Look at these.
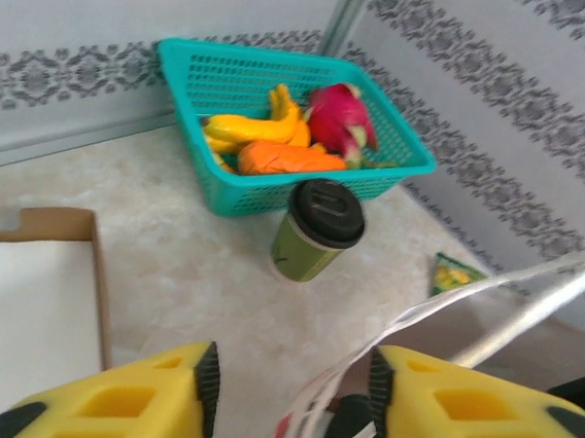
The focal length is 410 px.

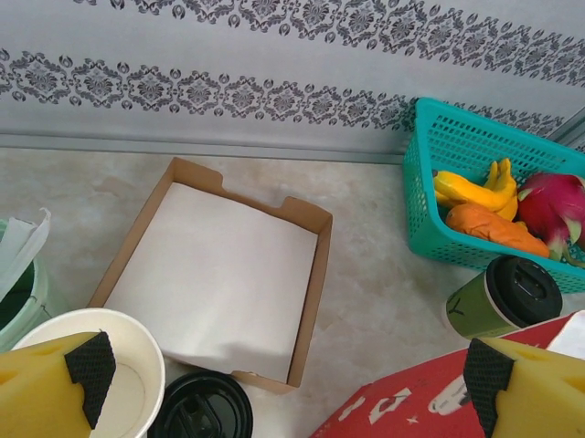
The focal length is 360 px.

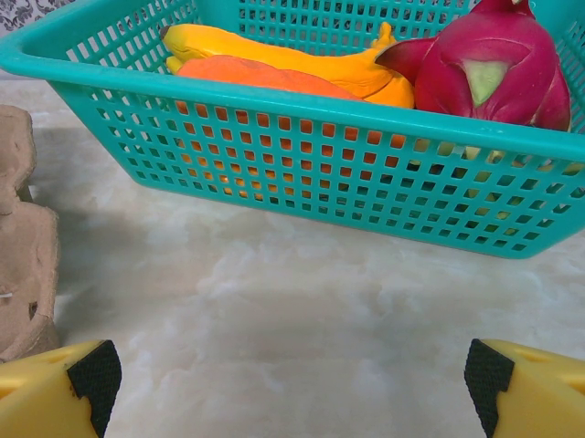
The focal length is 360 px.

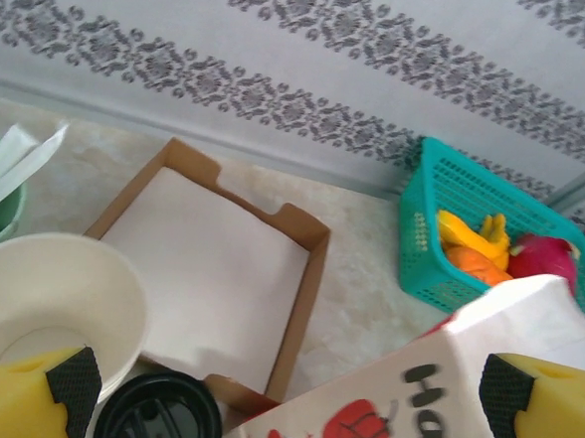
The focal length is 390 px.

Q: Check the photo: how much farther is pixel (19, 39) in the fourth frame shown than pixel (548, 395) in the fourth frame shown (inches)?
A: 13.4 in
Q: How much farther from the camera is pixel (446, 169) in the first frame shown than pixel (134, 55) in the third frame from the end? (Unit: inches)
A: 12.5 in
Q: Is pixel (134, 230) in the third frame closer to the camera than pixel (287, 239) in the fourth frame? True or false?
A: True
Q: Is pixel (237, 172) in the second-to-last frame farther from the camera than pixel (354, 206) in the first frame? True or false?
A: False
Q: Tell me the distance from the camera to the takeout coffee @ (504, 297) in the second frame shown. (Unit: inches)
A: 15.0 in
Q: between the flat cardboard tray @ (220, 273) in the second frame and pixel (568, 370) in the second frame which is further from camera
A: The flat cardboard tray @ (220, 273) in the second frame
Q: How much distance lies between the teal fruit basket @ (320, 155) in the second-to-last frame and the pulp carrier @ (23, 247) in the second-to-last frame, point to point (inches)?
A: 6.7 in
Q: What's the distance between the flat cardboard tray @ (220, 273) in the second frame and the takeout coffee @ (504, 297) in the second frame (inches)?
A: 12.3 in
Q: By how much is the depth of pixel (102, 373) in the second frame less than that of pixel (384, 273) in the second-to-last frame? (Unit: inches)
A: 5.0 in
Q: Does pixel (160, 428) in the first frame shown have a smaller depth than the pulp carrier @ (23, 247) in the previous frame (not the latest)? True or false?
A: True
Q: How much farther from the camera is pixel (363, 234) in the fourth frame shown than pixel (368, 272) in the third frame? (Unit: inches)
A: 13.6 in
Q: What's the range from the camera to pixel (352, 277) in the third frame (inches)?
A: 8.5 in
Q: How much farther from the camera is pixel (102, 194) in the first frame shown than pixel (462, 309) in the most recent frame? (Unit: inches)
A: 12.3 in
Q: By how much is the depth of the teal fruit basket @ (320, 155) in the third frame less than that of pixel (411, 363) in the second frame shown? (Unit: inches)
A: 9.9 in
